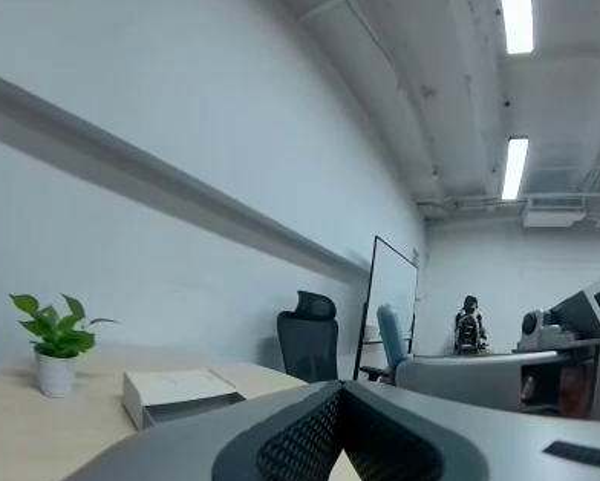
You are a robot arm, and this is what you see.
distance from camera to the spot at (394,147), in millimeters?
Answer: roughly 2849 millimeters
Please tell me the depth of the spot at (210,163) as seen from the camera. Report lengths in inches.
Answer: roughly 41.6 inches
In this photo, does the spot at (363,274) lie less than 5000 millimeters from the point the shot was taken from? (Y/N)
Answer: Y
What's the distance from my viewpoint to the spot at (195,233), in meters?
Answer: roughly 1.144 meters
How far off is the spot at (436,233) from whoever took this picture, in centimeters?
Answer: roughly 411.4 centimeters
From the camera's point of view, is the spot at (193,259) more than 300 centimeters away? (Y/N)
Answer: N
